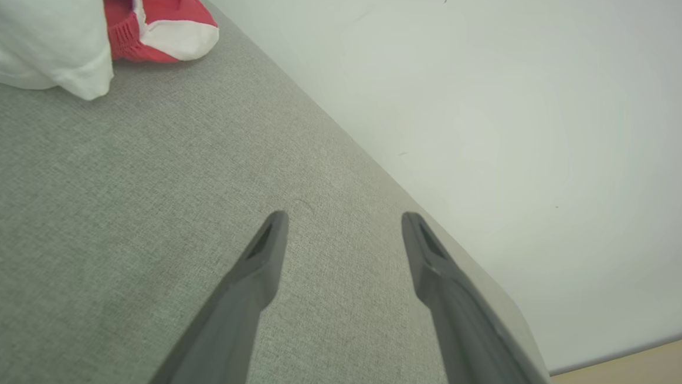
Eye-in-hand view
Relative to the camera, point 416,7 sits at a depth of 532 millimeters.
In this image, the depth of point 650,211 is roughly 706 millimeters.
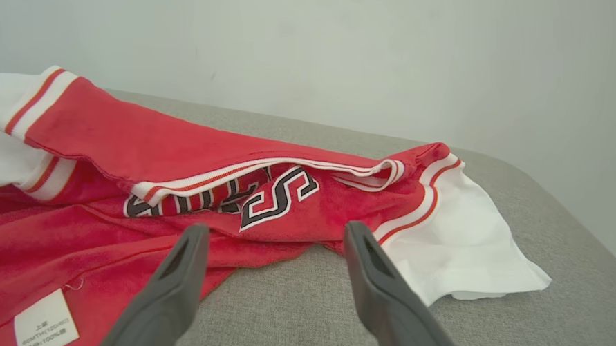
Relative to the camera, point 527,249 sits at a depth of 301 millimeters.
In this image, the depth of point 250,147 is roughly 251 millimeters.
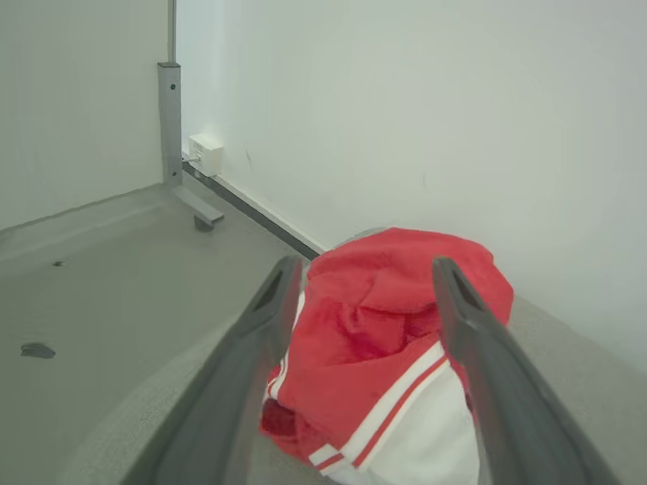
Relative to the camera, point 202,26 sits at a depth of 836 millimeters.
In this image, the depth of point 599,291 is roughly 524 millimeters.
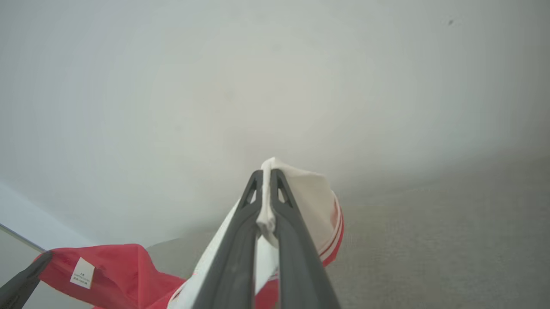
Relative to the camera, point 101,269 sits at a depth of 249 millimeters.
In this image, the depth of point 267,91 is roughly 430 millimeters.
